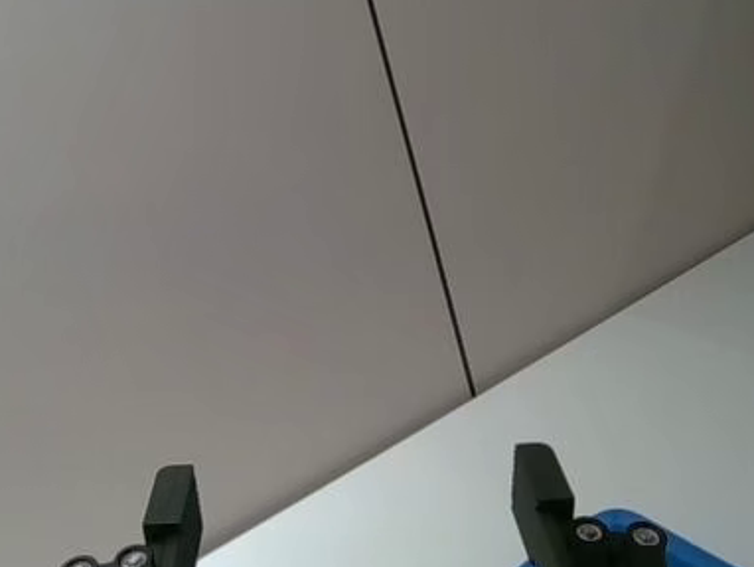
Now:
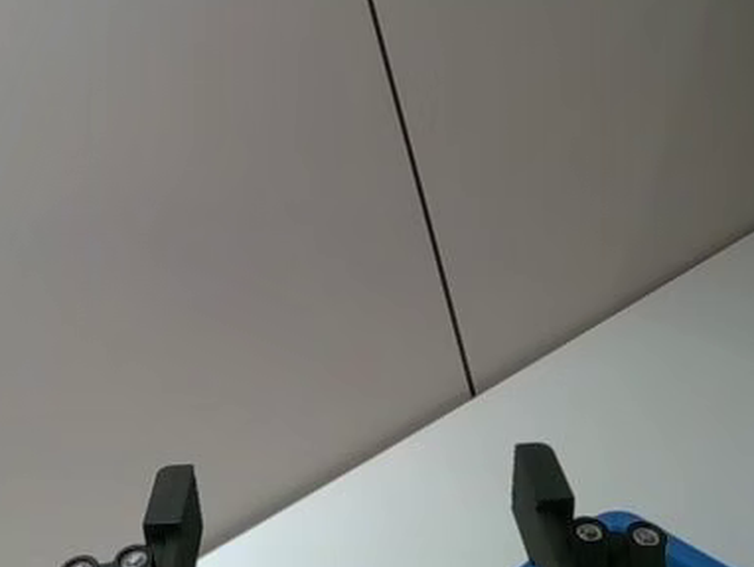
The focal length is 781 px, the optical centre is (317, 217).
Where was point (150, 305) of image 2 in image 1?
[151, 305]
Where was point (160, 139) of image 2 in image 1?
[161, 139]
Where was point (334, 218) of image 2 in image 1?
[334, 218]
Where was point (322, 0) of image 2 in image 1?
[322, 1]
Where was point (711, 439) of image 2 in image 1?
[712, 438]
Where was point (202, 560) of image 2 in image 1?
[202, 560]
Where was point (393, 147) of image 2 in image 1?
[393, 147]
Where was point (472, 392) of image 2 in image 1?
[473, 392]
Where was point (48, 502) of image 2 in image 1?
[49, 503]
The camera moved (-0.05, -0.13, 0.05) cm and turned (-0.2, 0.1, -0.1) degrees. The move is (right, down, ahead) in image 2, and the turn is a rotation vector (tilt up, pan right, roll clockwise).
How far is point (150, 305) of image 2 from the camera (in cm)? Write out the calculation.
Same point in image 1: (151, 305)
Lens distortion: small
Without the rotation = (151, 305) rotated by (0.2, -0.1, 0.1) degrees = (149, 302)
Disparity in y = 302 - 305 = -3 px, too small to triangulate
Depth ≈ 48.7 cm
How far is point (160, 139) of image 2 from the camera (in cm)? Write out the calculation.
Same point in image 1: (161, 139)
Lens distortion: small
Without the rotation = (161, 139) rotated by (0.2, -0.1, 0.1) degrees = (160, 136)
Disparity in y = 136 - 139 = -3 px, too small to triangulate
Depth ≈ 47.4 cm
